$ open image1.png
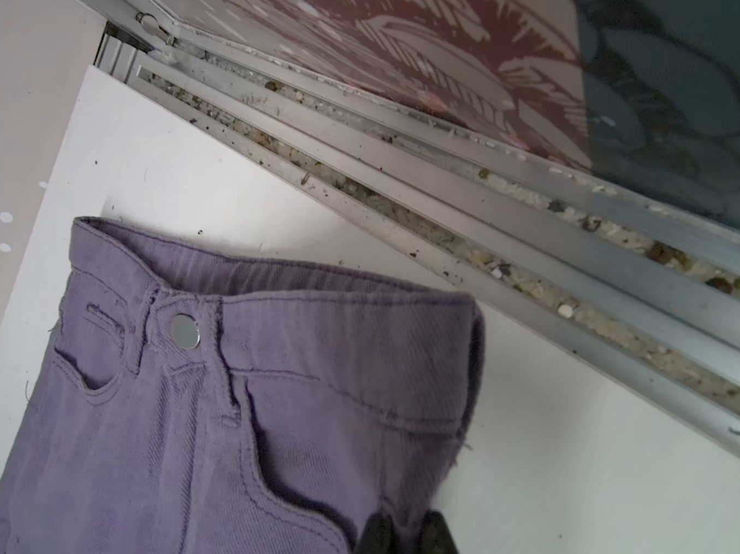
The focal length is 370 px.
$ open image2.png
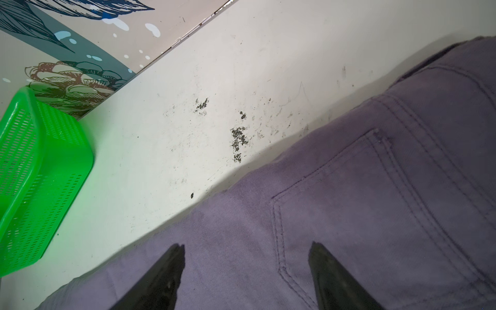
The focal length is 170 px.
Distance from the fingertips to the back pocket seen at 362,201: 12.0 centimeters.
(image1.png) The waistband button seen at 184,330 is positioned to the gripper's left.
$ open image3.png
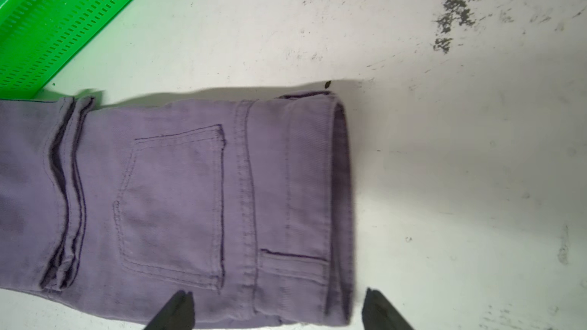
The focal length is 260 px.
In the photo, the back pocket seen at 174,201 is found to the left of the gripper.
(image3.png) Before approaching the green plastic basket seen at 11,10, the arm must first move 27.1 centimeters left and 9.4 centimeters up.
